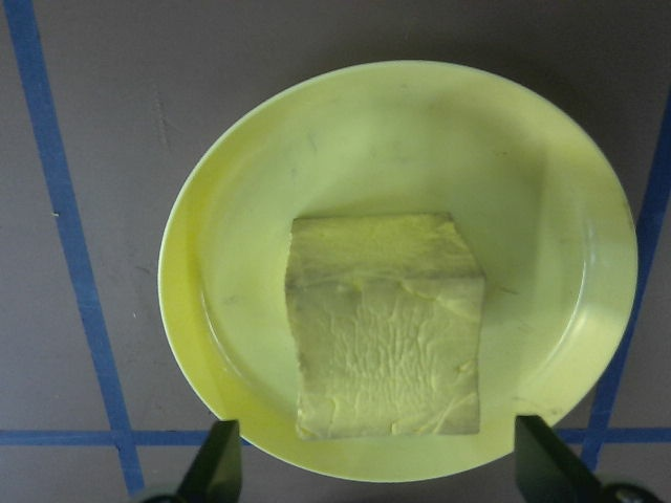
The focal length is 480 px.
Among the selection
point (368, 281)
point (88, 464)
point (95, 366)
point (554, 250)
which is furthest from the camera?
point (88, 464)

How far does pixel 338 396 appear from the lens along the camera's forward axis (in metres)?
0.156

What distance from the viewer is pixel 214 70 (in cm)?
17.5

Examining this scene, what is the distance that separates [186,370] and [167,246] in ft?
0.179

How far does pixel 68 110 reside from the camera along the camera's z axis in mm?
181

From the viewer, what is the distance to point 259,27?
0.169 meters

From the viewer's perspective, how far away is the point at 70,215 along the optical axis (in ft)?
0.647

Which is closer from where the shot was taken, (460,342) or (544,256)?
(460,342)

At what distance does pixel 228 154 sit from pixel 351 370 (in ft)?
0.287

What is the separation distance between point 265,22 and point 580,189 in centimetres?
13.0

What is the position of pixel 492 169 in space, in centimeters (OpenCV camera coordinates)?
(5.8, -3.1, 18.5)

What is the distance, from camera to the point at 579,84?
0.578 ft

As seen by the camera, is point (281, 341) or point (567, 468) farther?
point (281, 341)

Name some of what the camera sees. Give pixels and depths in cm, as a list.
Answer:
- block (383,326): 14.7 cm

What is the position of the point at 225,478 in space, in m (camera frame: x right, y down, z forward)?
(-0.030, 0.061, 0.129)

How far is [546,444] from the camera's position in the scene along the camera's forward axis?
12.7 cm

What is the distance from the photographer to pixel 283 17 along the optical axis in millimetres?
168

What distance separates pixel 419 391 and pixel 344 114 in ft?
0.326
